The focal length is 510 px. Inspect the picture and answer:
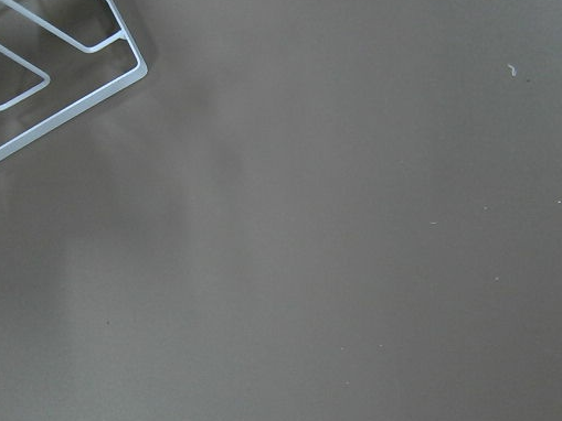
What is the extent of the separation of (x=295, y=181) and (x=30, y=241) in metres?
0.180

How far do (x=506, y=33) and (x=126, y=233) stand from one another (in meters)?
0.271

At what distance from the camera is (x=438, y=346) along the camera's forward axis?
1.027 ft

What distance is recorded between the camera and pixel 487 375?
0.310 metres

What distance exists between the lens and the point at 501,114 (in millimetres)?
318

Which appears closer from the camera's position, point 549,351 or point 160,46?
point 549,351

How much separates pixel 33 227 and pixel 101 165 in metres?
0.061

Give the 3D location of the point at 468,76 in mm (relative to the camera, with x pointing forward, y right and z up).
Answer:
(321, 117, 83)

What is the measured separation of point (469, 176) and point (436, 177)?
0.065 feet

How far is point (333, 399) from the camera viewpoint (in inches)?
12.44

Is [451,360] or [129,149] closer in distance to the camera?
[451,360]

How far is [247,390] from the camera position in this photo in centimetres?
32.0

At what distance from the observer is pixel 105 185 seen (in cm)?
33.5

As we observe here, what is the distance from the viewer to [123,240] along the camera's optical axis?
0.332 metres

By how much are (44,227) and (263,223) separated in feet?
0.478

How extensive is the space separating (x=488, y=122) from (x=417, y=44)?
0.066 m

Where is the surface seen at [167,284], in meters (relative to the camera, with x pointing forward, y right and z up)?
(0.328, -0.073, -0.048)

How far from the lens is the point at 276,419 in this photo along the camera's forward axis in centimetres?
31.8

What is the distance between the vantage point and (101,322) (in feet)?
1.084

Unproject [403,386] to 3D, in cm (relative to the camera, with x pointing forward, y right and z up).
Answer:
(31.3, 7.4, -10.7)
